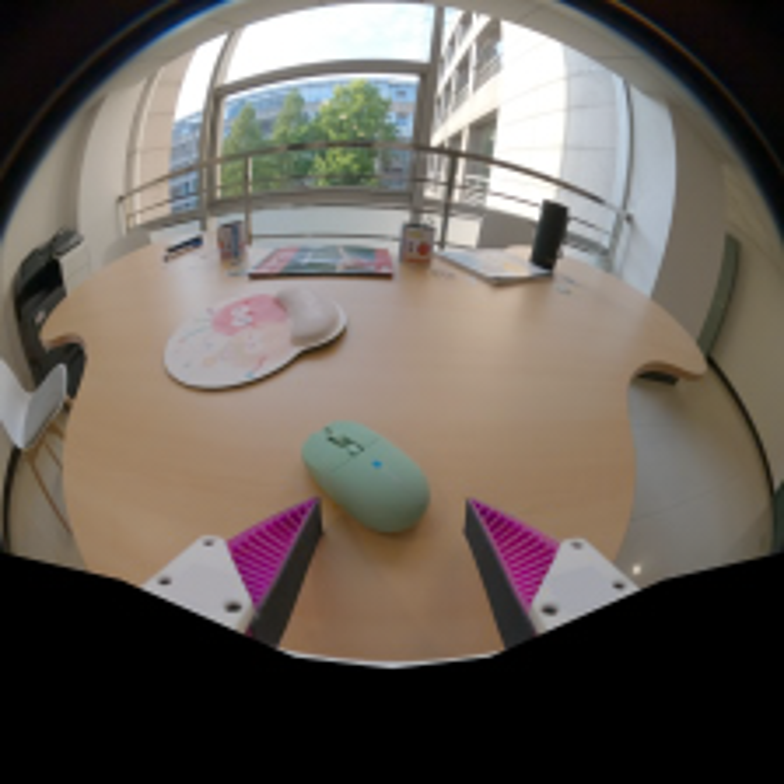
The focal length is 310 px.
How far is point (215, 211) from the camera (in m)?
1.677
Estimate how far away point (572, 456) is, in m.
0.253
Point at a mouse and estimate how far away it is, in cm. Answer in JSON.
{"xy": [362, 470], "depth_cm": 19.3}
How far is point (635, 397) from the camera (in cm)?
36.8
